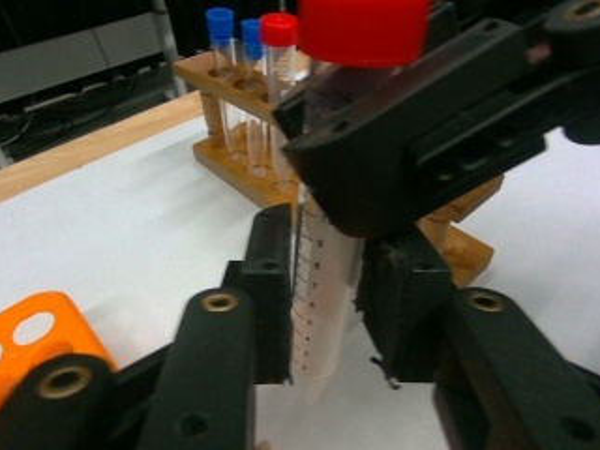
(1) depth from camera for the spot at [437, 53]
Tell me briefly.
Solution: Measured from the camera, the spot at [437, 53] is 0.067 metres away.
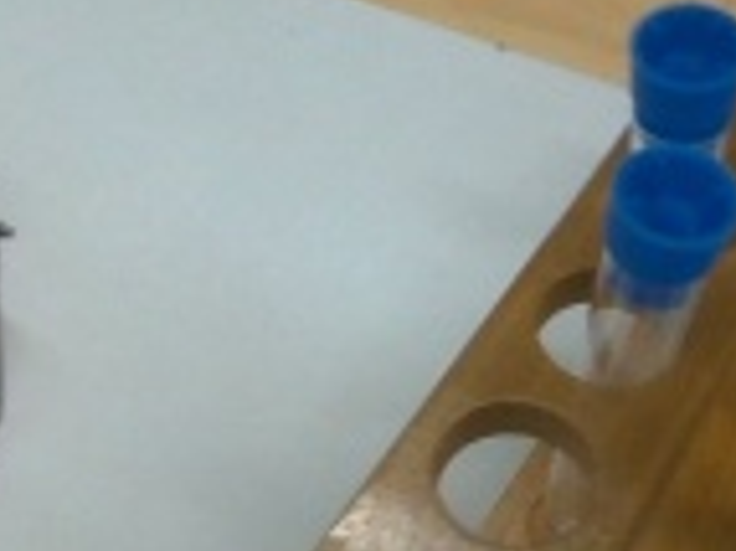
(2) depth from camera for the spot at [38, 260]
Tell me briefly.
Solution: Measured from the camera, the spot at [38, 260] is 0.307 metres away.
